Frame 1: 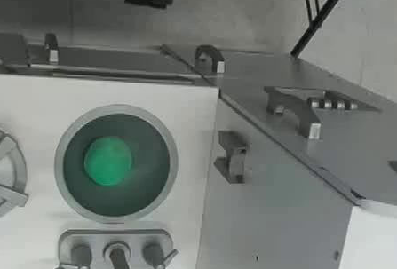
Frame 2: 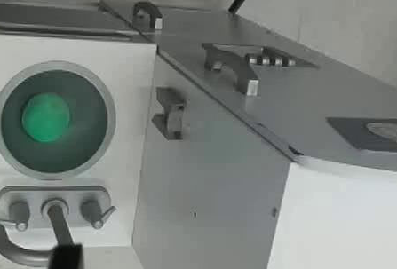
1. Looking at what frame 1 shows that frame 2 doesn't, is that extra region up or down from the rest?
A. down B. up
B
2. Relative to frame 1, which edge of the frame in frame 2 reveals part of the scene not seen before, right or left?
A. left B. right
B
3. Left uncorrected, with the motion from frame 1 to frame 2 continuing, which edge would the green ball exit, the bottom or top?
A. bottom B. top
B
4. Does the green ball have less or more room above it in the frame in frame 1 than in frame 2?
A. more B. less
A
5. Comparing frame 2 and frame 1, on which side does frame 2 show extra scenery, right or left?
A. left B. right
B
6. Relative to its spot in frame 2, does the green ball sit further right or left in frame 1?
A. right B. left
A
